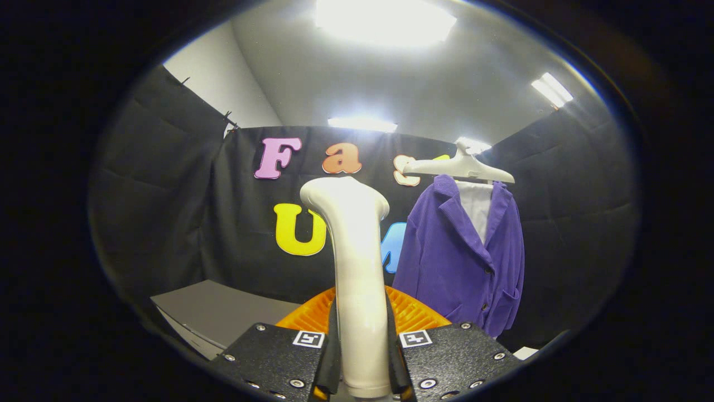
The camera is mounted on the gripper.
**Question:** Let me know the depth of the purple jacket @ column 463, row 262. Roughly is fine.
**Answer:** ~37 centimetres.

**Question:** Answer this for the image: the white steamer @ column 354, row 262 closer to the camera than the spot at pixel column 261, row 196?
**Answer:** Yes.

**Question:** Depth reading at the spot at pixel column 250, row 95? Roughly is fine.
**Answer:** ~133 centimetres.

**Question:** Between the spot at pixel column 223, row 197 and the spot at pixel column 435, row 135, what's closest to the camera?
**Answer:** The spot at pixel column 223, row 197.

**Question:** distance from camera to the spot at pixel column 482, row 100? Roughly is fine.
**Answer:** ~158 centimetres.

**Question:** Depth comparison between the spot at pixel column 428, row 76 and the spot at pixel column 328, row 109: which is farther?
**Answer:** The spot at pixel column 328, row 109.

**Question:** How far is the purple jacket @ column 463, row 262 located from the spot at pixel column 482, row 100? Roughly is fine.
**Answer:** ~254 centimetres.

